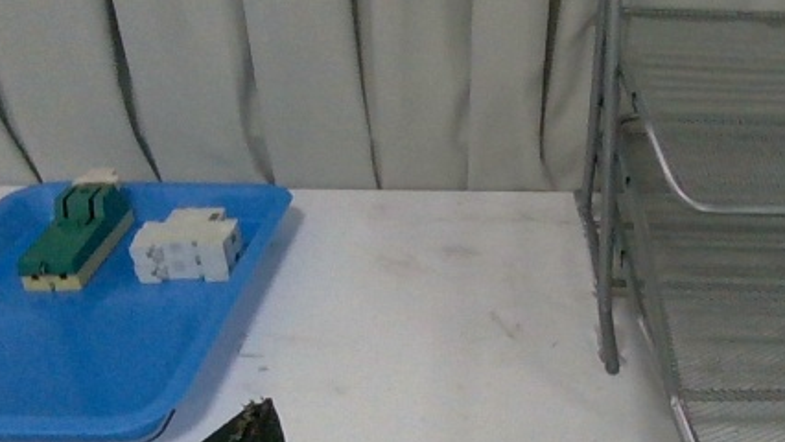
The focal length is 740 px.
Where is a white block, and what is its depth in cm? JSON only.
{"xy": [185, 245], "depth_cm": 56.9}
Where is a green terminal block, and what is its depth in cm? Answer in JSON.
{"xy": [74, 234], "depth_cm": 59.5}
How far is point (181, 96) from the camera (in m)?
0.67
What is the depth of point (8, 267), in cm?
61.3
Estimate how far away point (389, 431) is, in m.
0.46
